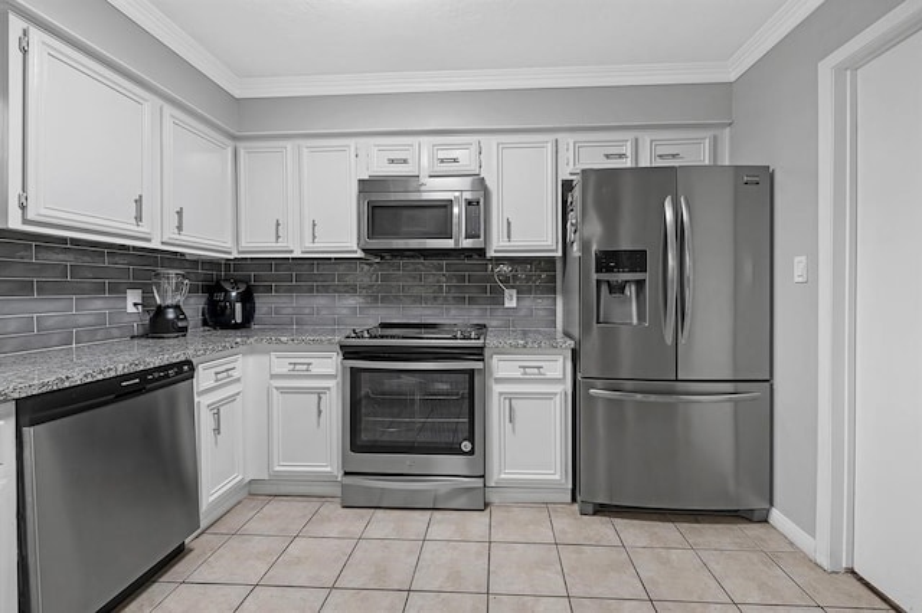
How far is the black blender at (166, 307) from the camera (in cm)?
276.8
